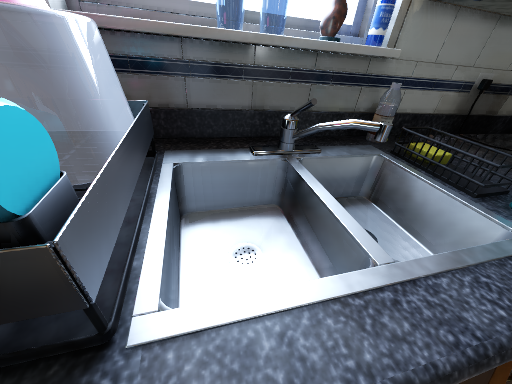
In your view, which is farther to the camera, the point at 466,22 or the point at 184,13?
the point at 466,22

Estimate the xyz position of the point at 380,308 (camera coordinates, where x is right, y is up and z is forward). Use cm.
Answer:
(15.4, -14.4, 26.6)

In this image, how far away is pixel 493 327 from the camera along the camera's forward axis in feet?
0.844

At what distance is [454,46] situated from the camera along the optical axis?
2.520 feet

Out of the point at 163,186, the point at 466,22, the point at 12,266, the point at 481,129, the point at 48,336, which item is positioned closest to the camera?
the point at 12,266

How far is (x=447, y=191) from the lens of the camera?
0.524 meters

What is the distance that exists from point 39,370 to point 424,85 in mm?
1196

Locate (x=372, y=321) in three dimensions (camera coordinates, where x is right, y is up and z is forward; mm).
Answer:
(137, -152, 252)

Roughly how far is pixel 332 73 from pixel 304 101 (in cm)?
12.1

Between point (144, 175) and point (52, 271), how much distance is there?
355 mm

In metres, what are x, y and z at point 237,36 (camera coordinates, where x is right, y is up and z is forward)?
(-0.047, 0.398, 0.550)

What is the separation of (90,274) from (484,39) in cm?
130.4

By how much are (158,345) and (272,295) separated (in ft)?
0.428

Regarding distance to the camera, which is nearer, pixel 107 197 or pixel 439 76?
pixel 107 197

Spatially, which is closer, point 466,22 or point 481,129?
point 466,22

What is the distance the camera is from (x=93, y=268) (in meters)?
0.184

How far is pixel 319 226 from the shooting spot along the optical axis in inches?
18.48

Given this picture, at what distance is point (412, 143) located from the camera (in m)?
0.683

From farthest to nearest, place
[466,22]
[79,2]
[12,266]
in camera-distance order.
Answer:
[466,22] → [79,2] → [12,266]

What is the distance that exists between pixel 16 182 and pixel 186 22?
67.5 centimetres

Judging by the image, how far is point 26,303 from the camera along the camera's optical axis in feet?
0.516

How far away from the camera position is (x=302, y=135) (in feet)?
1.903

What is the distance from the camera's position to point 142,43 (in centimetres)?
54.3
